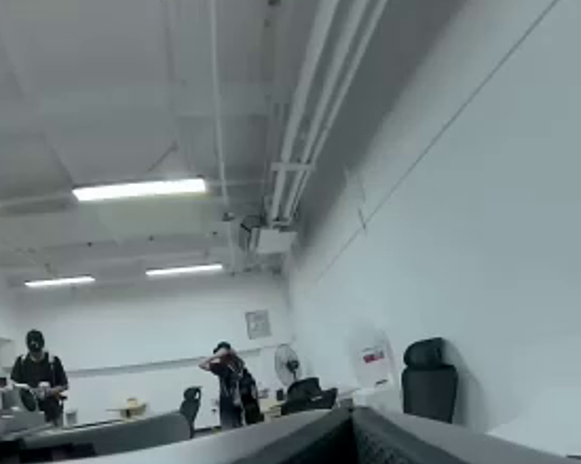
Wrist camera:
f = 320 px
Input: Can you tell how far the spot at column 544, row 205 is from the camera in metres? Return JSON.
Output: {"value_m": 0.95}
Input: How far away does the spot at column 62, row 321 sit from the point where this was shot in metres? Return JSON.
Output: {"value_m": 6.06}
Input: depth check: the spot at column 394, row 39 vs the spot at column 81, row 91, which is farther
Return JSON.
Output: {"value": "spot at column 81, row 91"}
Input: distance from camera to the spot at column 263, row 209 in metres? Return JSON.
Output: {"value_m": 4.55}
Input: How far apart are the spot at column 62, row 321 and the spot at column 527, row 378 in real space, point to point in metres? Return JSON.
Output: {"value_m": 7.79}
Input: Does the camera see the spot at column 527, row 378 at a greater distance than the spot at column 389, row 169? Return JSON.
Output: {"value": false}
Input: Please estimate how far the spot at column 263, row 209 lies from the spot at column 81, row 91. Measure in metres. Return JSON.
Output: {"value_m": 2.63}
